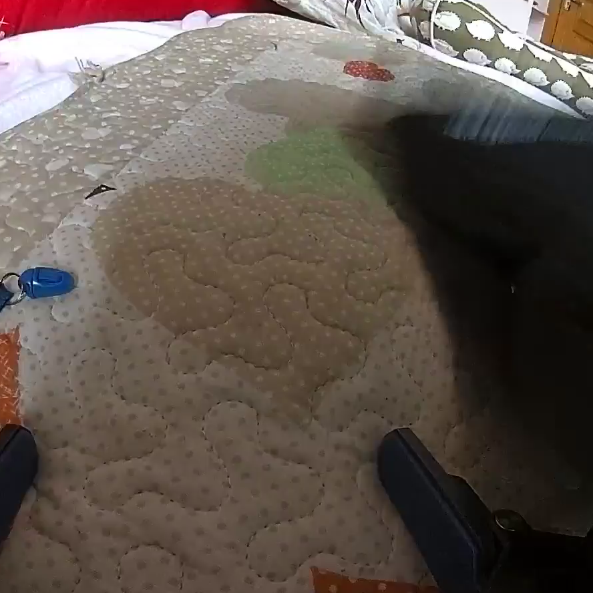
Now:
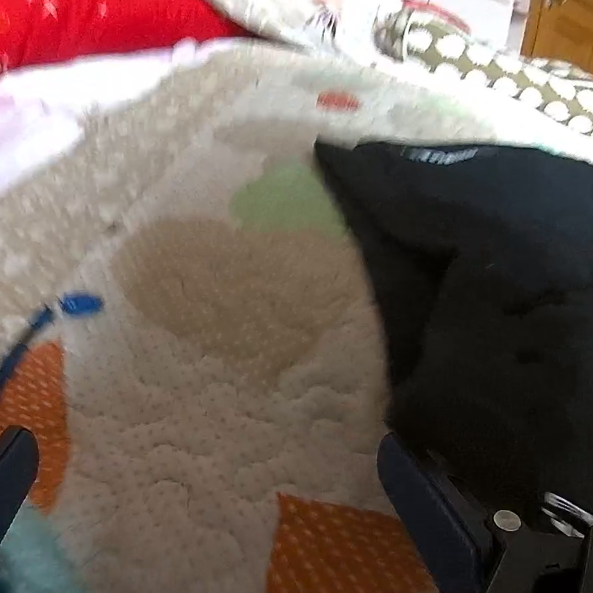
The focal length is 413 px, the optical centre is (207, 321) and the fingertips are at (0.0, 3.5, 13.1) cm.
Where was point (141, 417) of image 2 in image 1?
[119, 450]
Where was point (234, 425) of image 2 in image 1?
[252, 467]
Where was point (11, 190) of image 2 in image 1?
out of view
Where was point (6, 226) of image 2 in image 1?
out of view
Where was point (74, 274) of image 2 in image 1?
[44, 243]
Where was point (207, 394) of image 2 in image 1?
[214, 419]
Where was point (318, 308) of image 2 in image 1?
[365, 302]
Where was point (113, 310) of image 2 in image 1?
[89, 291]
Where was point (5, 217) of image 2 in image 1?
out of view
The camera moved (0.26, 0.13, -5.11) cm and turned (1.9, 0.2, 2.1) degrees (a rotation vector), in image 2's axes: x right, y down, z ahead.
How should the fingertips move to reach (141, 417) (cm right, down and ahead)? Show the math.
Match in image 1: (119, 450)
Lens distortion: small
With the camera's turn undone = (119, 450) rotated by (-1.9, -0.2, -2.1) degrees = (122, 469)
Parallax in y = 469 - 417 = 52 px
Pixels from centre = 469 - 321 = 148 px
Depth = (focal length × move down - pixels from centre × move ahead) / parallax = (413 × 0.13 - 148 × (-5.11)) / 52 = (53.69 - (-756.28)) / 52 = 809.97 / 52 = 15.6 cm
Right of the camera = (x - centre x) × depth / focal length = (141 - 207) × 15.6 / 413 = -2.5 cm
Down from the camera = (y - centre y) × depth / focal length = (417 - 321) × 15.6 / 413 = 3.6 cm
Offset = (right, down, depth) - fingertips = (-2.5, 3.6, 15.6) - (0.0, 3.5, 13.1) = (-2.5, 0.1, 2.5) cm
If I closed now, would that point be between the fingertips? no
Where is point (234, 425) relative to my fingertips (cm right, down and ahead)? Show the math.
Match in image 1: (252, 467)
Lens distortion: small
With the camera's turn undone = (252, 467) rotated by (-1.9, -0.2, -2.1) degrees = (257, 481)
Parallax in y = 481 - 425 = 56 px
Pixels from centre = 481 - 321 = 160 px
Depth = (focal length × move down - pixels from centre × move ahead) / parallax = (413 × 0.13 - 160 × (-5.11)) / 56 = (53.69 - (-817.6)) / 56 = 871.29 / 56 = 15.6 cm
Right of the camera = (x - centre x) × depth / focal length = (234 - 207) × 15.6 / 413 = 1.0 cm
Down from the camera = (y - centre y) × depth / focal length = (425 - 321) × 15.6 / 413 = 3.9 cm
Offset = (right, down, depth) - fingertips = (1.0, 3.9, 15.6) - (0.0, 3.5, 13.1) = (1.0, 0.4, 2.5) cm
If I closed now, would that point be between the fingertips? no
